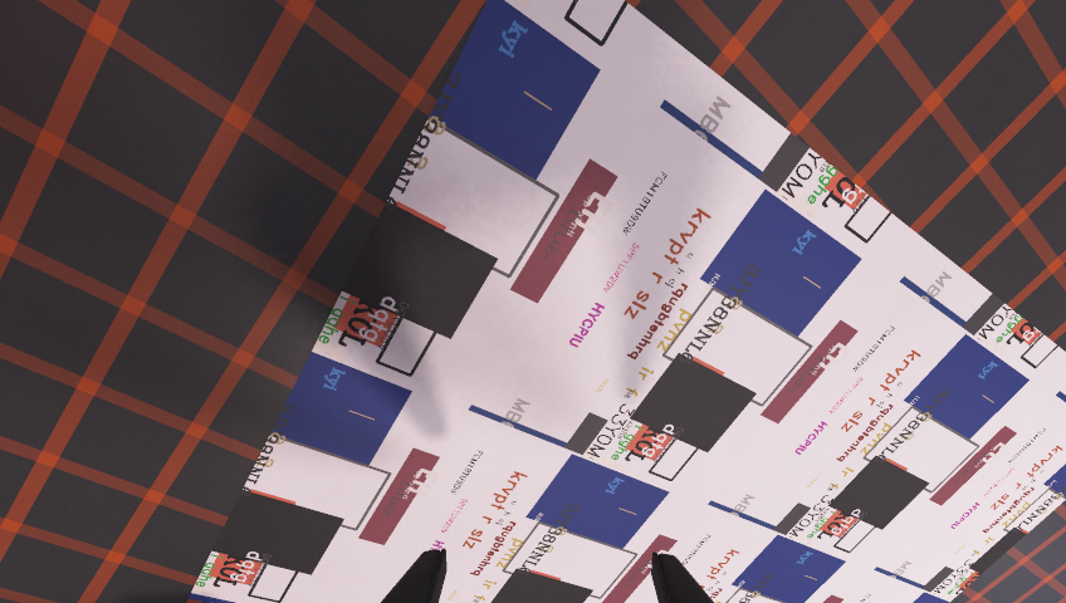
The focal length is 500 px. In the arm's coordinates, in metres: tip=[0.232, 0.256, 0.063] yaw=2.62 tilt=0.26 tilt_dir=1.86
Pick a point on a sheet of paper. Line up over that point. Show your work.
Sheet of paper: pixel (642, 359)
Going straight down, the gripper lands at: (528, 468)
Offset right in the picture ≈ 0.036 m
Offset up in the picture ≈ 0.037 m
Picture right, in the arm's axes = (cos(yaw), sin(yaw)) = (cos(2.62), sin(2.62)) = (-0.867, 0.498)
Picture up, in the arm's axes = (-sin(yaw), cos(yaw)) = (-0.498, -0.867)
Move = offset right × picture right + offset up × picture up = 0.036 × (-0.867, 0.498) + 0.037 × (-0.498, -0.867) = (-0.050, -0.014) m
New position = tip + move = (0.232, 0.256) + (-0.050, -0.014) = (0.182, 0.242) m
Length of the move = √((-0.050)² + (-0.014)²) = 0.052 m
Lined up already (within 0.02 m)? 0.052 ≥ 0.02, so no
